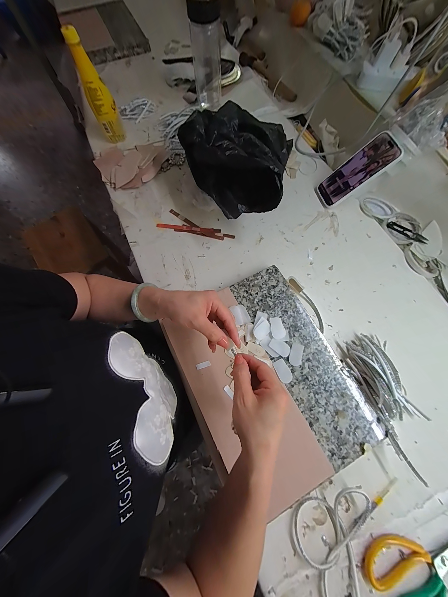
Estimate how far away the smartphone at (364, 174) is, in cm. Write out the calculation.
Edges: (321, 203), (396, 142)
True size parallel to the image plane: about 23.8 cm
Apparent size = sqrt((396 - 321)^2 + (203 - 142)^2) = 97 px
Focal length: about 190 px
Distance = focal length * true size / apparent size = 190 * 23.8 / 97 = 46.6 cm
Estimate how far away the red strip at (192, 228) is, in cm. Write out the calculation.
Edges: (156, 226), (220, 230)
True size parallel to the image plane: about 16.5 cm
Apparent size = sqrt((220 - 156)^2 + (230 - 226)^2) = 64 px
Distance = focal length * true size / apparent size = 190 * 16.5 / 64 = 49.0 cm
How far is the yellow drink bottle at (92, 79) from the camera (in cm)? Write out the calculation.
Edges: (63, 25), (121, 142)
True size parallel to the image plane: about 33.8 cm
Apparent size = sqrt((121 - 63)^2 + (142 - 25)^2) = 131 px
Distance = focal length * true size / apparent size = 190 * 33.8 / 131 = 49.0 cm
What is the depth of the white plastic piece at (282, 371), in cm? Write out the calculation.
Edges: (277, 359), (289, 383)
True size parallel to the image plane: about 5.0 cm
Apparent size = sqrt((289 - 277)^2 + (383 - 359)^2) = 27 px
Distance = focal length * true size / apparent size = 190 * 5.0 / 27 = 35.2 cm
